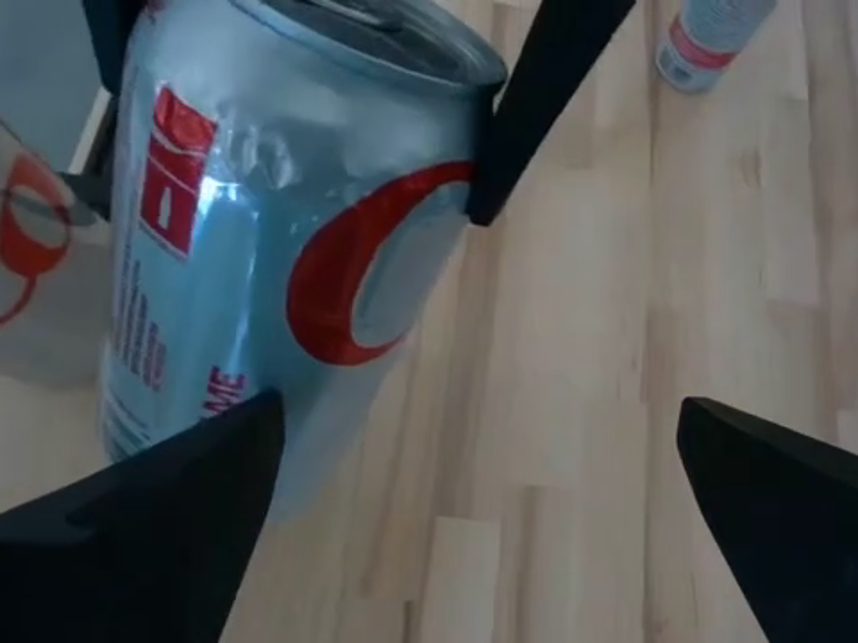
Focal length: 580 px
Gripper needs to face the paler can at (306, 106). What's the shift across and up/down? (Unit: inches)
Left 1.1 inches and up 2.2 inches
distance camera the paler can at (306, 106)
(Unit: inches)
3.0 inches
